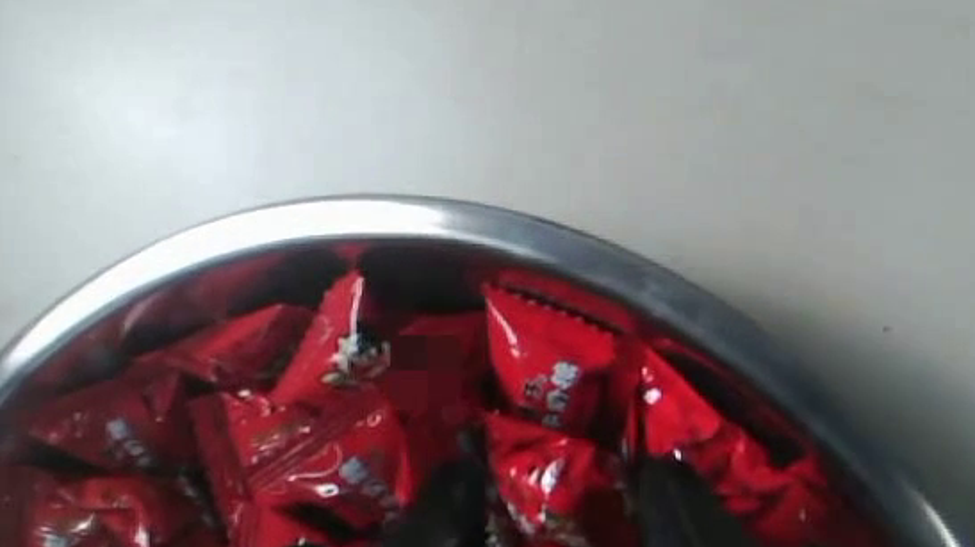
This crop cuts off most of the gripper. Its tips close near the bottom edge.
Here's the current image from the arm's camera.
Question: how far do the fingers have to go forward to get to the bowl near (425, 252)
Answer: 4.3 cm in the pointing direction.

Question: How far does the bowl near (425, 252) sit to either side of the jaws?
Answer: Probably 2.4 cm left.

